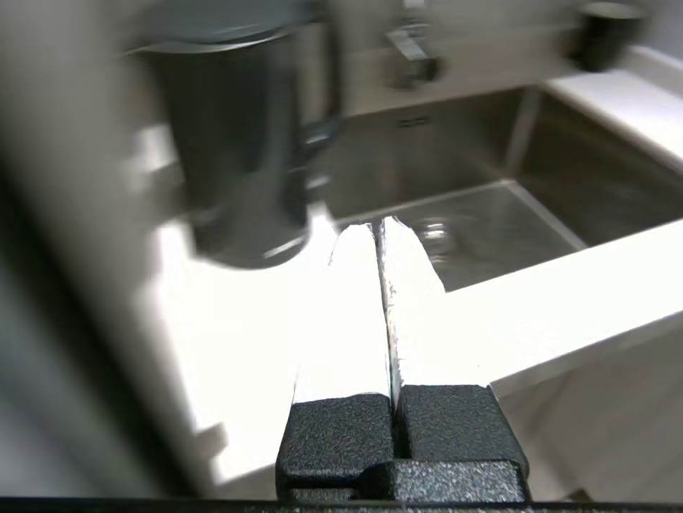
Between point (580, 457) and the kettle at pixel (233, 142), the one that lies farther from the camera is point (580, 457).
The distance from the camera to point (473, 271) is 79.9 cm.
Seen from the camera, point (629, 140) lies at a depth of 70.4 cm.
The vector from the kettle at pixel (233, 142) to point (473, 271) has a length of 54.0 cm.
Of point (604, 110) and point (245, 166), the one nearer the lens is point (245, 166).
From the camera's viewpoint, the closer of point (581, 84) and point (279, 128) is point (279, 128).
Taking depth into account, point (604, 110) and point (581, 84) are 9.3 cm apart.
